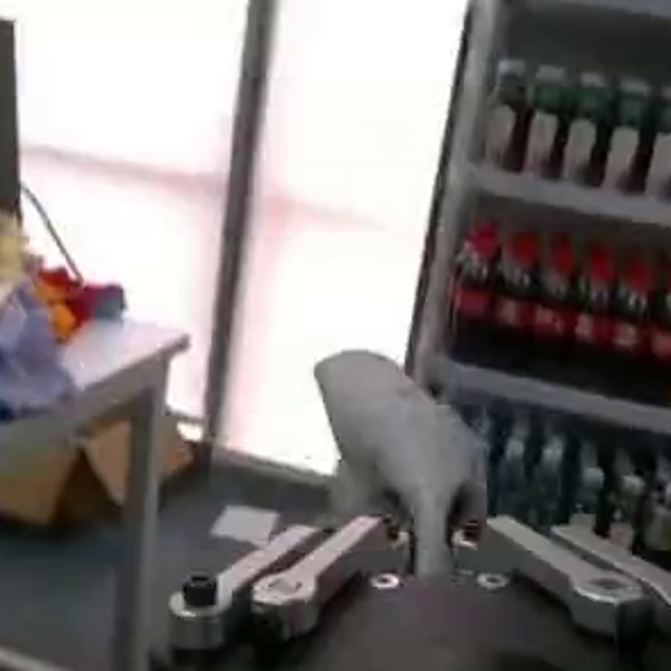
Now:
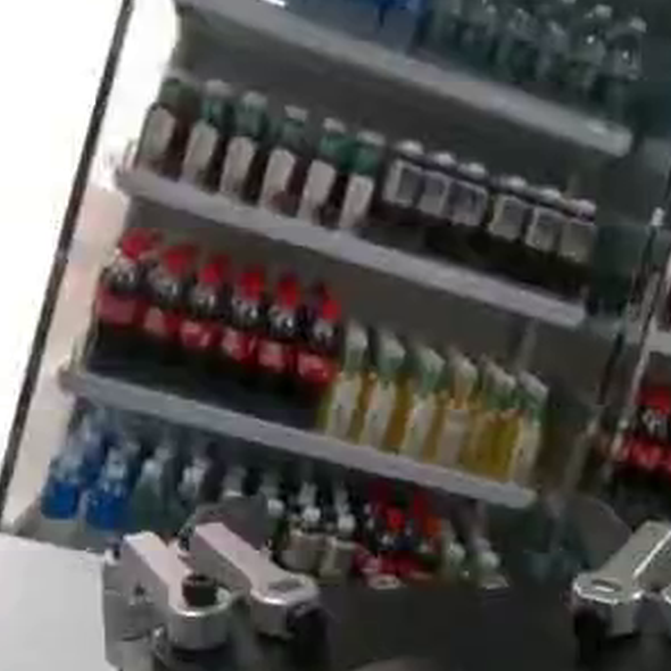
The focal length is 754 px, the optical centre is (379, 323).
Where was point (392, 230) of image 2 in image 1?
out of view
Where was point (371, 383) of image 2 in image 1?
out of view
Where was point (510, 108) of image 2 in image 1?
out of view
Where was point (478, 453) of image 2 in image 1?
out of view
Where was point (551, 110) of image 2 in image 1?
out of view
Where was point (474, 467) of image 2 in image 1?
out of view
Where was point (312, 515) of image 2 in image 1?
out of view
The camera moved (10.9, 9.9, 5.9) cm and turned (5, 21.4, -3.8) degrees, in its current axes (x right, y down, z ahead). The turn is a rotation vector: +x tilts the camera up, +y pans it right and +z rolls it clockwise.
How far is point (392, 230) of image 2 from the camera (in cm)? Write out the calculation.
In image 1: out of view, so can't triangulate
Depth ≈ 141.2 cm
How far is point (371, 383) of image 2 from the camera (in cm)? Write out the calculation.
In image 1: out of view, so can't triangulate
Depth ≈ 137.8 cm
